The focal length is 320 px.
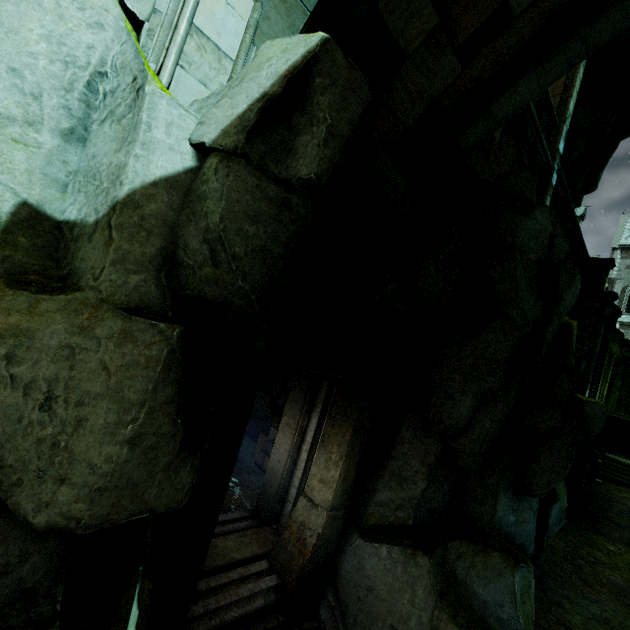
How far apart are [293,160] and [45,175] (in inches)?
73.1

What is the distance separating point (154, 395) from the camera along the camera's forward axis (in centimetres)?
227

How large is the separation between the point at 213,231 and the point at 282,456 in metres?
5.46

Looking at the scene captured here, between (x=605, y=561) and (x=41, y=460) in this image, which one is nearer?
(x=41, y=460)

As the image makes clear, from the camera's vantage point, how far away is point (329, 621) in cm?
518

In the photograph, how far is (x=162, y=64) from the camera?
2.69 meters

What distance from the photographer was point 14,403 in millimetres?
2008

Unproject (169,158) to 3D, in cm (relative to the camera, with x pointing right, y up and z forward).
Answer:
(-113, 121, 245)

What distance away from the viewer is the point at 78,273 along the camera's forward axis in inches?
91.2

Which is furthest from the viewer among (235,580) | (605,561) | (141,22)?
(605,561)

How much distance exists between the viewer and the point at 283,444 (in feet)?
21.6

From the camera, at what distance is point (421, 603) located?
15.6 ft

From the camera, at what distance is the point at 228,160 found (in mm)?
2377

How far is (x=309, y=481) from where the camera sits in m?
5.72

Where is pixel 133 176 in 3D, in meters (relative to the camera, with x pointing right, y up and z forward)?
(-1.34, 1.02, 2.33)

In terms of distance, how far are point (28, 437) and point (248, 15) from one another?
3995 mm

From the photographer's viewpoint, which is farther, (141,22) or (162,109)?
(141,22)

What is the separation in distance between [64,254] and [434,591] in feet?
21.1

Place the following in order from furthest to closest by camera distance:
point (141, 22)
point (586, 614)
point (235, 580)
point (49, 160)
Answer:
point (586, 614)
point (235, 580)
point (141, 22)
point (49, 160)

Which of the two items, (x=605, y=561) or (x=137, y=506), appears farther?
(x=605, y=561)

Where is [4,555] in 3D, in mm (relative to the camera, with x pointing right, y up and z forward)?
(-2014, -1561, 2043)

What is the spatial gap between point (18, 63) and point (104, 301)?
179 centimetres

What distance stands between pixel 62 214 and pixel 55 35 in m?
1.29
